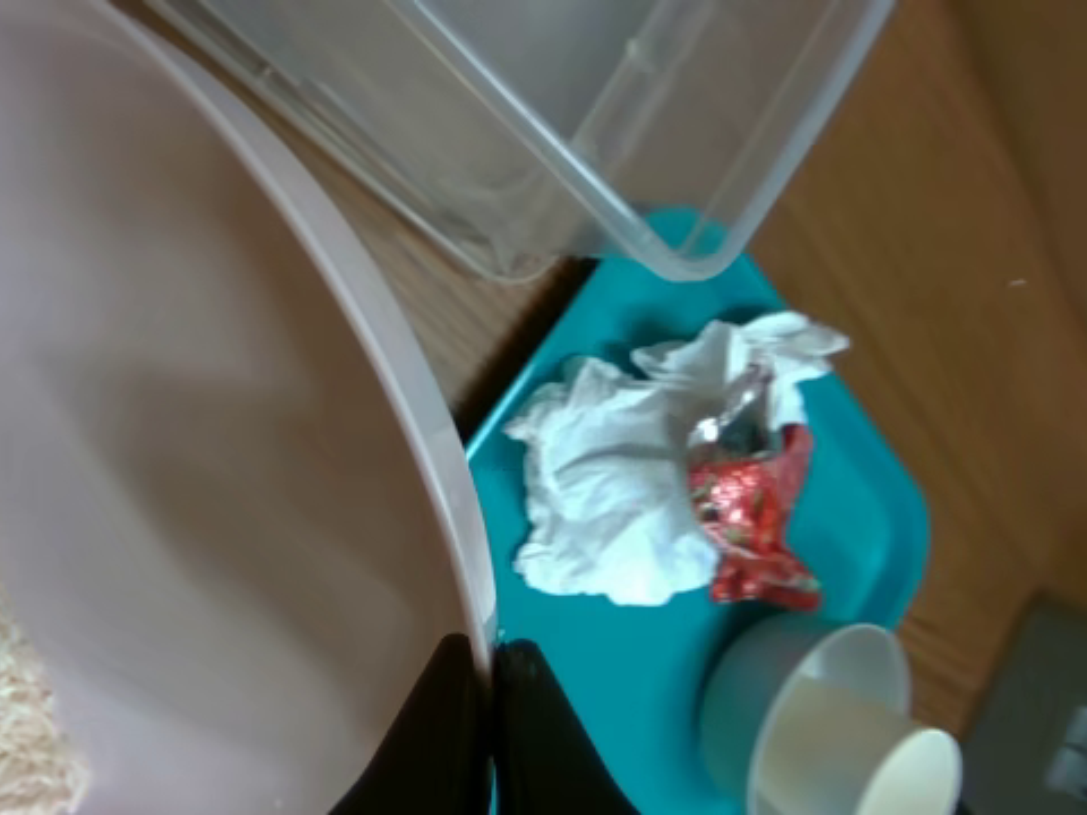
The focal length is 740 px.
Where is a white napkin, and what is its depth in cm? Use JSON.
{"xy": [619, 544], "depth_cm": 30.7}
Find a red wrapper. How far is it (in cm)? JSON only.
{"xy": [741, 487], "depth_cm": 28.9}
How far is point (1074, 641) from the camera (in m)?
0.519
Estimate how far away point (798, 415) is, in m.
0.341
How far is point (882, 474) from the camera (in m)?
0.406
